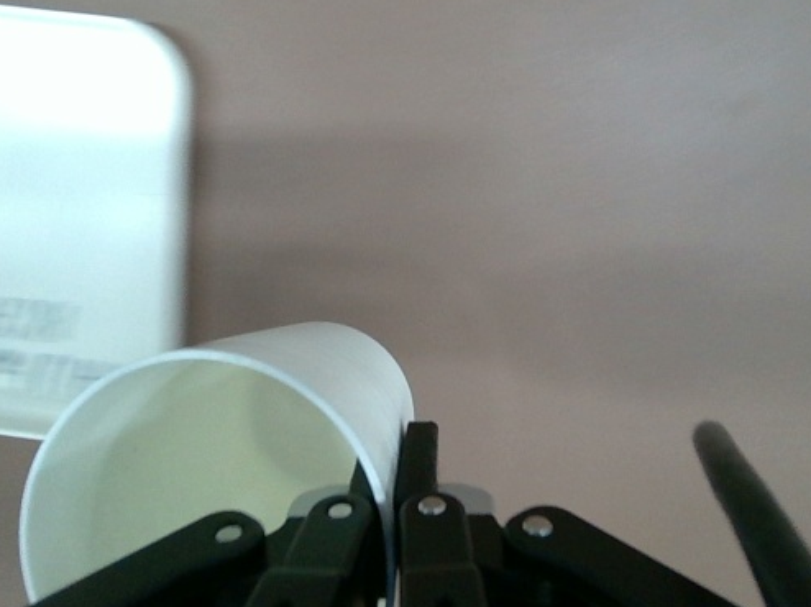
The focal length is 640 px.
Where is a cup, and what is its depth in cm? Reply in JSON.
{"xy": [250, 422], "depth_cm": 20.1}
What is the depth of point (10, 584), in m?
0.362
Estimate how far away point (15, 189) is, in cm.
32.2
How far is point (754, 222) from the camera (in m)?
0.310
